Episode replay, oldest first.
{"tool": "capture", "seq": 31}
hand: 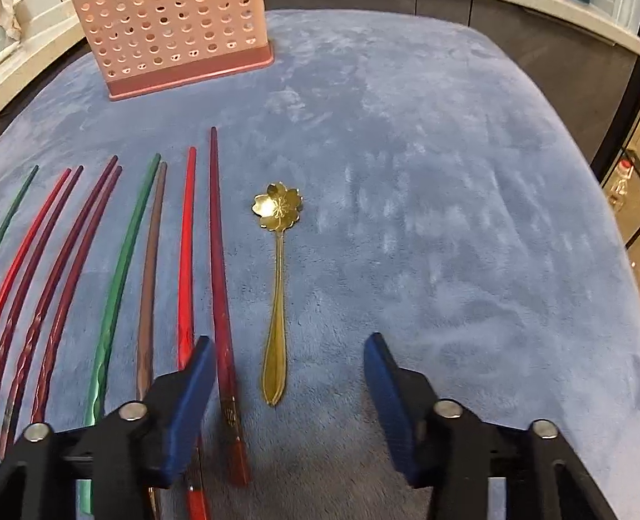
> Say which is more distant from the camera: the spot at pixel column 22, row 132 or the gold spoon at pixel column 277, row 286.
spot at pixel column 22, row 132
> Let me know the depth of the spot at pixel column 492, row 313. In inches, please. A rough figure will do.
6
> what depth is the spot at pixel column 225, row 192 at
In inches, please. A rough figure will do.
8
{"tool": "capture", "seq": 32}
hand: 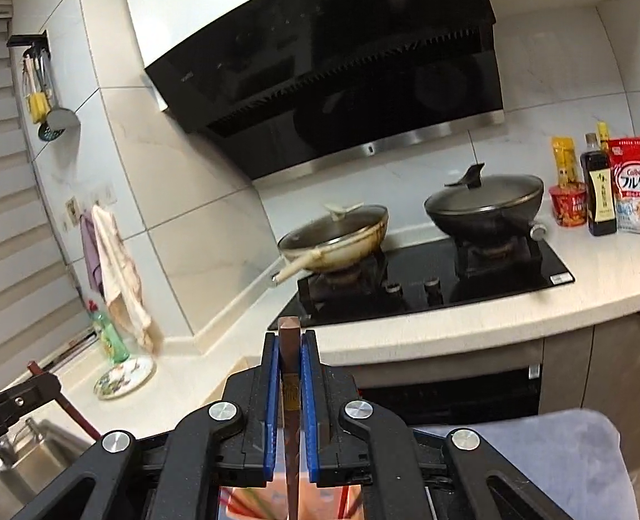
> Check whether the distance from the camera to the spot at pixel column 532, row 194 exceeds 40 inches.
no
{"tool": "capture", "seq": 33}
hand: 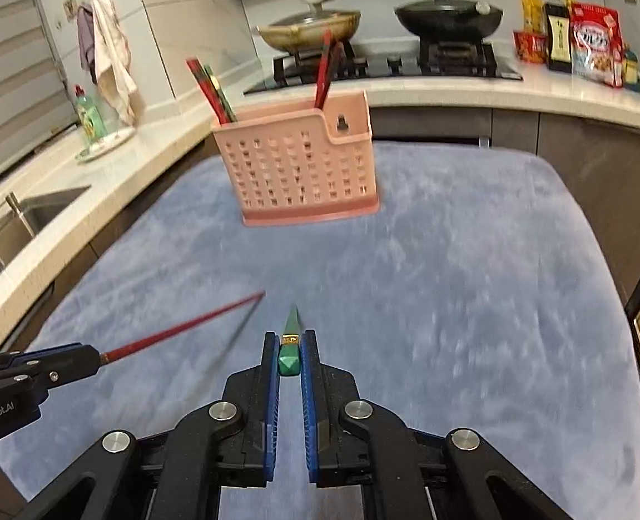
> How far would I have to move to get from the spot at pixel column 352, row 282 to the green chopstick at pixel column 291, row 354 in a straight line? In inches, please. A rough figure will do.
10
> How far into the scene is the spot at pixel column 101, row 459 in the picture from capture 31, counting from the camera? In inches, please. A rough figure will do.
2
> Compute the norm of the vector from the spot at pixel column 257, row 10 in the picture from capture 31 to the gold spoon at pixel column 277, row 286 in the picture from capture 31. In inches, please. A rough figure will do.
10
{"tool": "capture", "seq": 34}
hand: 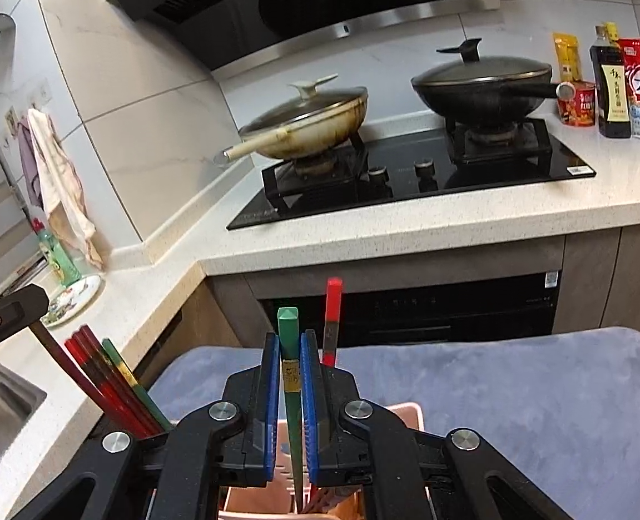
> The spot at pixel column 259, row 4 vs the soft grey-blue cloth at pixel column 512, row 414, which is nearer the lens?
soft grey-blue cloth at pixel column 512, row 414
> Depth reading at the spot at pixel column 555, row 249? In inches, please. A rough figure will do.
19
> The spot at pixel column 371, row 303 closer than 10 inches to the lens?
no
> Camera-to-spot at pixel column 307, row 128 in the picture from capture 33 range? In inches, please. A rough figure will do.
14
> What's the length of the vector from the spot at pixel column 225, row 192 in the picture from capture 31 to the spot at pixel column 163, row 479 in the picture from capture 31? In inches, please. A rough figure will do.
7
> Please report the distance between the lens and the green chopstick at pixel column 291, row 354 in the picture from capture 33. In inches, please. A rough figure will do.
5
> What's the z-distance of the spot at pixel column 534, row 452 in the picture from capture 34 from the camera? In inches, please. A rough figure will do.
9
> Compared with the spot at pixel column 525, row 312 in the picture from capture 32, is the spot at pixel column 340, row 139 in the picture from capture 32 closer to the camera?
no
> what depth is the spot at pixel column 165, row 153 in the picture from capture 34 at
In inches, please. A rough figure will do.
31
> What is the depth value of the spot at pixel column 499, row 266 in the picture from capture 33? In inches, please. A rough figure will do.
13
